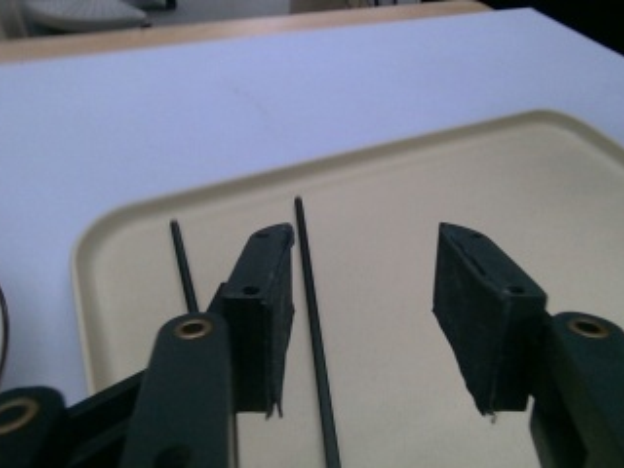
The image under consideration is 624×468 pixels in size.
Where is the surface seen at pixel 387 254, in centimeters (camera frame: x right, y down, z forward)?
(4.2, 1.1, 23.5)

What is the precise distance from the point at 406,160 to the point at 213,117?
0.14 meters

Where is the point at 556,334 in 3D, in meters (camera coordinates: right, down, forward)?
(0.038, 0.015, 0.064)

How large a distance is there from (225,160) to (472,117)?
208mm

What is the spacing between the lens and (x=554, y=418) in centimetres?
6.4

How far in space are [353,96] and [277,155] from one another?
10.6 centimetres

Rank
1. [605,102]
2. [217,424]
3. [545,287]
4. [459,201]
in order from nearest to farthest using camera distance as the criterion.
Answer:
1. [217,424]
2. [545,287]
3. [459,201]
4. [605,102]

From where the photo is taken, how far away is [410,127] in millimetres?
328

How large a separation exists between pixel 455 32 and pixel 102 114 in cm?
38.7

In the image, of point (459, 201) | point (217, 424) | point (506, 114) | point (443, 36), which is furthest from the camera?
point (443, 36)

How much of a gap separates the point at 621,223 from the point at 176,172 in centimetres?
28.9

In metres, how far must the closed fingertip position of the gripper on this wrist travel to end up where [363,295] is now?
0.11

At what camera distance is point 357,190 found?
0.27m

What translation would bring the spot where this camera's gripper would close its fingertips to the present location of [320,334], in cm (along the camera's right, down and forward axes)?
(-0.9, 4.0, 8.5)

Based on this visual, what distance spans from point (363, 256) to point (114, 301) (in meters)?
0.13

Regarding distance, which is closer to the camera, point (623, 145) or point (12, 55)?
point (623, 145)

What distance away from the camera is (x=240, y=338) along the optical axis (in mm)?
74

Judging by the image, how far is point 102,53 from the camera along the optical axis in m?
0.40

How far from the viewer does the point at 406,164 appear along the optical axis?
0.29 meters

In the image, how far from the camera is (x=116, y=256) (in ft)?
0.72

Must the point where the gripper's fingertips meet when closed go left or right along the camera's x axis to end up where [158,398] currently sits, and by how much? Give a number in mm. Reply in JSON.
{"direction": "left", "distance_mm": 33}

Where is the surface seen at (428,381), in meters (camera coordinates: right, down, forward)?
(0.052, 0.065, 0.186)

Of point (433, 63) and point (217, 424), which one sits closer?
point (217, 424)

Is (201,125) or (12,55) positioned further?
(12,55)

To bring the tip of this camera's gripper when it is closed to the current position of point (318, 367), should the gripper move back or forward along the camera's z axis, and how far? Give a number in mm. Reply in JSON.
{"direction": "forward", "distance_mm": 73}

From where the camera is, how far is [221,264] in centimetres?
22.2

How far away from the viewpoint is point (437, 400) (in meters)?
0.18
